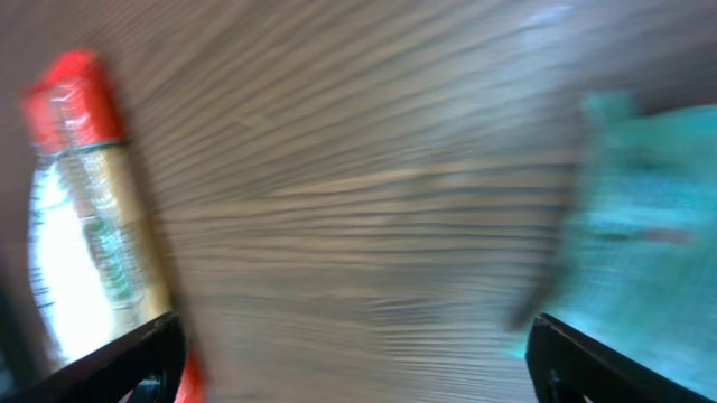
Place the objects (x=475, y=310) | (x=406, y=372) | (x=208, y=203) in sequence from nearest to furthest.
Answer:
(x=475, y=310)
(x=406, y=372)
(x=208, y=203)

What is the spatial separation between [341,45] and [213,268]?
19.9 cm

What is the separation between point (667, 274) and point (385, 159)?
12.9 centimetres

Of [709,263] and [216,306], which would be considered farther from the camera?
[216,306]

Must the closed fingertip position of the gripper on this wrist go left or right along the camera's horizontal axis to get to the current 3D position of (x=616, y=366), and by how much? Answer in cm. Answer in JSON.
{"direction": "right", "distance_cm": 4.8}

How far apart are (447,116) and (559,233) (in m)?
0.07

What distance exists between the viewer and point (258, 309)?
0.27m

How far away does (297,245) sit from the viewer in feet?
0.78

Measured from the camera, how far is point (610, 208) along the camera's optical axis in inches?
5.82

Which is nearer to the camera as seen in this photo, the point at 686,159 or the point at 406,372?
the point at 686,159

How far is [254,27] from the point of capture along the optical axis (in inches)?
8.28

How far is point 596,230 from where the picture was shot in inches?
5.98

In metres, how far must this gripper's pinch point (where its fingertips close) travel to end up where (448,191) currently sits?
0.10

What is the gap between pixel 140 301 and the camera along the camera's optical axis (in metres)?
0.30

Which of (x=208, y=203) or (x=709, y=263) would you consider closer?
(x=709, y=263)

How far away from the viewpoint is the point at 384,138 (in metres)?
0.19

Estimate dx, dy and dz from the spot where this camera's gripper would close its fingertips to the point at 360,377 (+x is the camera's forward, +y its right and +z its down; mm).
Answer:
(146, 3, 84)

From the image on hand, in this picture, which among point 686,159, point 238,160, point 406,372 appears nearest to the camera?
point 686,159

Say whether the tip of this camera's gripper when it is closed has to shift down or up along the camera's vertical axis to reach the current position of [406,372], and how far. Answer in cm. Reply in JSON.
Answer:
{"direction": "down", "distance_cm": 7.1}

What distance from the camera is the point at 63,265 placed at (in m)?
0.33

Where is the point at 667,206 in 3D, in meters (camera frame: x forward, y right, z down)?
(0.138, 0.120, 0.003)

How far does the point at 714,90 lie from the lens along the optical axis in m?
0.12

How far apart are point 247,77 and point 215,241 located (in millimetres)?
127

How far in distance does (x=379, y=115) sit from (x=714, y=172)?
0.440 feet

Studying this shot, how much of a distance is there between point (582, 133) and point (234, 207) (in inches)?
8.37

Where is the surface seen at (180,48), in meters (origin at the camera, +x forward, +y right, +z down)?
(0.244, -0.118, -0.102)

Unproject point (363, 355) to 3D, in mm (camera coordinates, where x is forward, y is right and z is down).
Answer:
(235, 5, 101)
